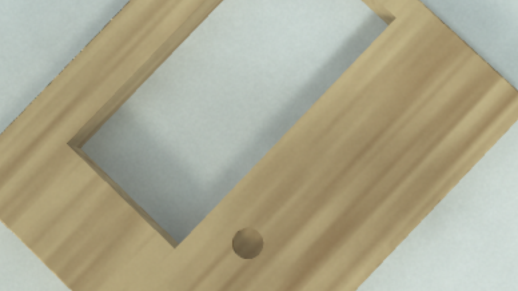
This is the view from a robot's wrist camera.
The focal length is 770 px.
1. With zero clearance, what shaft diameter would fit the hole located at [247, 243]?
Approximately 0.3 in.
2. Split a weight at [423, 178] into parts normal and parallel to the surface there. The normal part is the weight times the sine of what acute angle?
Approximately 90°.
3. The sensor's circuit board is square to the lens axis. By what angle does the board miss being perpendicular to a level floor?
Approximately 82°.
